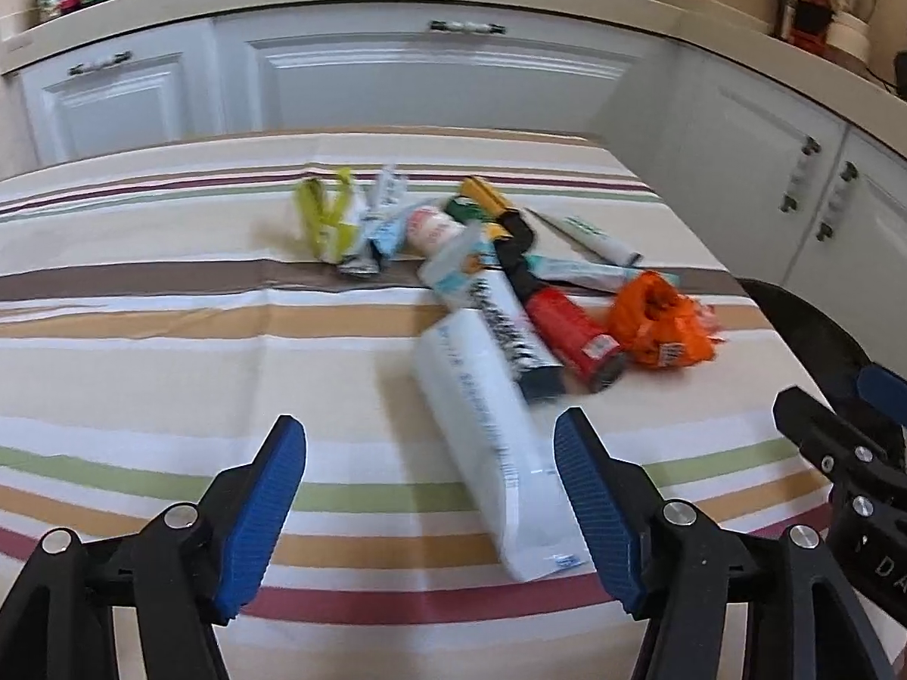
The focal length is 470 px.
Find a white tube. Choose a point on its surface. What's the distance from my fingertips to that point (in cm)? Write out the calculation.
Where the fingertips would meet: pixel (427, 426), depth ≈ 13.1 cm
White tube: pixel (512, 479), depth ≈ 13.3 cm
Ahead = object depth - fingertip depth = 13.3 - 13.1 = 0.2 cm
Right of the fingertips ≈ 2.6 cm
Down from the fingertips ≈ 1.8 cm
Distance = √(ahead² + right² + down²) = √(0.2² + 2.6² + 1.8²) = 3.2 cm
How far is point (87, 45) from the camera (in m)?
0.502
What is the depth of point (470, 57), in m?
0.670
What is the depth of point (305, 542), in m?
0.137
